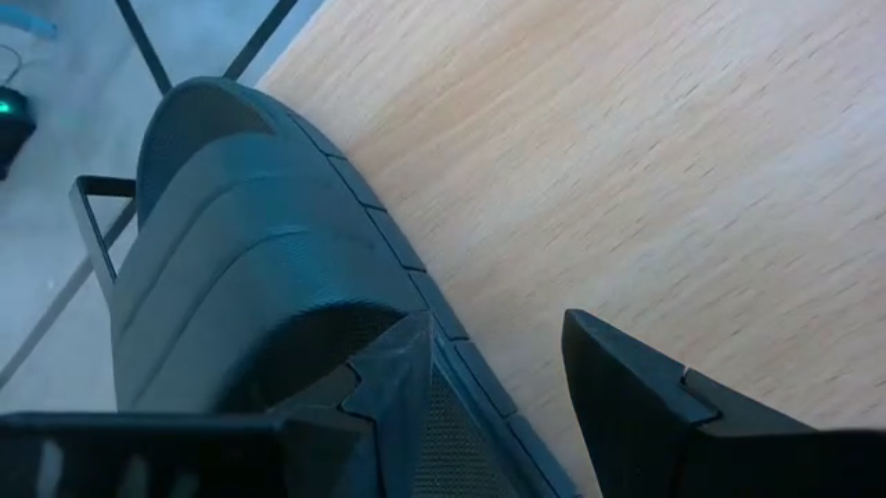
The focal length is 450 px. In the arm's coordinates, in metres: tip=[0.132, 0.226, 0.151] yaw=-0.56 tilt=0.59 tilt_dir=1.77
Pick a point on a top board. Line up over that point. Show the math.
Top board: pixel (625, 165)
Spot straight below the gripper: (584, 304)
Gap right in the image ≈ 0.023 m
Gap up in the image ≈ 0.078 m
Image right, in the arm's axes = (cos(yaw), sin(yaw)) = (cos(-0.56), sin(-0.56)) = (0.847, -0.531)
Image up, in the arm's axes = (-sin(yaw), cos(yaw)) = (0.531, 0.847)
Move = gap right * image right + gap up * image up = 0.023 * (0.847, -0.531) + 0.078 * (0.531, 0.847) = (0.061, 0.054) m
Goal = tip + move = (0.132, 0.226) + (0.061, 0.054) = (0.193, 0.280) m
Distance to move = sqrt(0.061^2 + 0.054^2) = 0.081 m
Lined up to begin with (within 0.02 m)? 0.081 >= 0.02, so no
